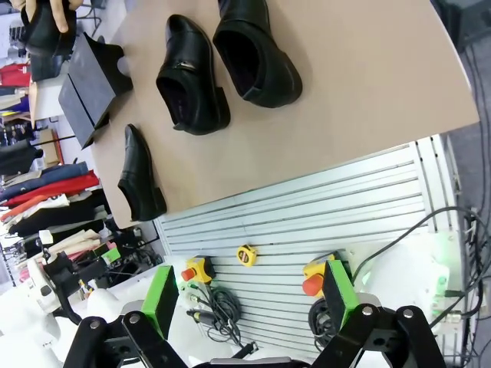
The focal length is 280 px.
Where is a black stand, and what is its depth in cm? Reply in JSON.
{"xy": [93, 85], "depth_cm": 71.1}
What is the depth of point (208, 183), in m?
0.599
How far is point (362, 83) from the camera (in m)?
0.332
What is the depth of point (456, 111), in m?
0.258
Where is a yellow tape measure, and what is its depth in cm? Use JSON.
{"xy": [245, 255], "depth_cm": 76.9}
